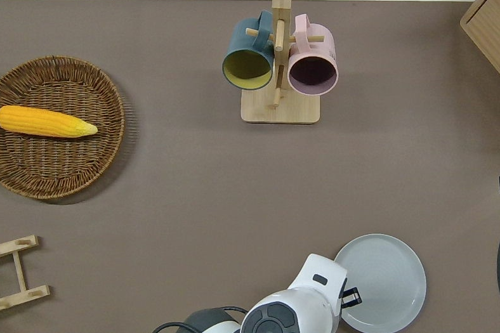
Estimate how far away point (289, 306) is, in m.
0.51
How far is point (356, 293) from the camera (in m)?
0.73
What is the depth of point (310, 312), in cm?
53.0
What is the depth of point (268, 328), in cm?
49.4
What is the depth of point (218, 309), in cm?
60.1
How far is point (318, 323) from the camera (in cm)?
53.9
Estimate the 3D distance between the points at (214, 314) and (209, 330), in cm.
2.6
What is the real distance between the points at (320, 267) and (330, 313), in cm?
6.7
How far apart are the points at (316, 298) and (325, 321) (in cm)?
3.2
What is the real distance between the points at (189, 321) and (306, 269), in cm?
17.6
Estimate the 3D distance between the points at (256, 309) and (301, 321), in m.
0.05
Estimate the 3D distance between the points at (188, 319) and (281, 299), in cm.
14.6
